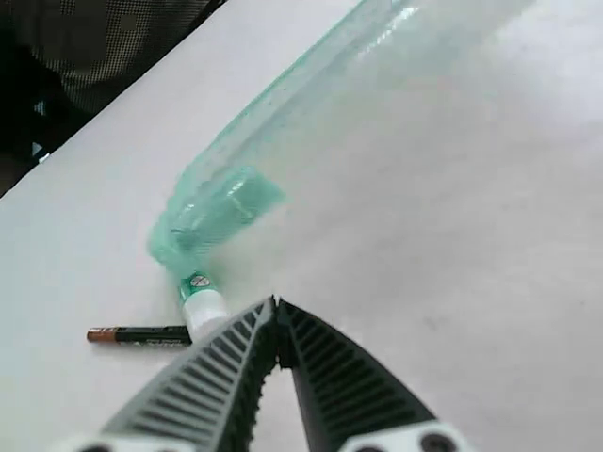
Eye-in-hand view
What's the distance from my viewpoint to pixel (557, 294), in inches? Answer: 6.3 inches
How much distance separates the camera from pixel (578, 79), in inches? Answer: 7.6 inches
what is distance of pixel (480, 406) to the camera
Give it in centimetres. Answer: 15.7 centimetres
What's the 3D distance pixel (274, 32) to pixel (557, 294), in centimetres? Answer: 27.4 centimetres
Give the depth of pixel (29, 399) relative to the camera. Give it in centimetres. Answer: 28.6 centimetres
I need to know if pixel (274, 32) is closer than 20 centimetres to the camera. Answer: no
